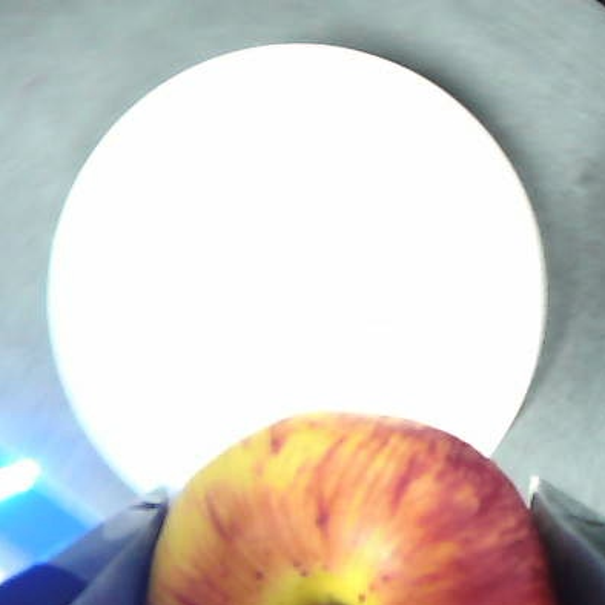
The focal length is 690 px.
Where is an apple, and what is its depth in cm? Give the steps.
Position in the image: (350, 591)
Endpoints: (151, 575), (545, 575)
Apparent size = 545 - 151 = 394 px
Real size ≈ 5.5 cm
Distance = focal length * real size / apparent size = 690 * 5.5 / 394 = 9.6 cm
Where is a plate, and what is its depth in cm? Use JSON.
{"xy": [298, 254], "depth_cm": 30.1}
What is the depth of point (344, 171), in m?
0.29
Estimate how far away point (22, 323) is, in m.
0.32
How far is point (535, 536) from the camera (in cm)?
10.2
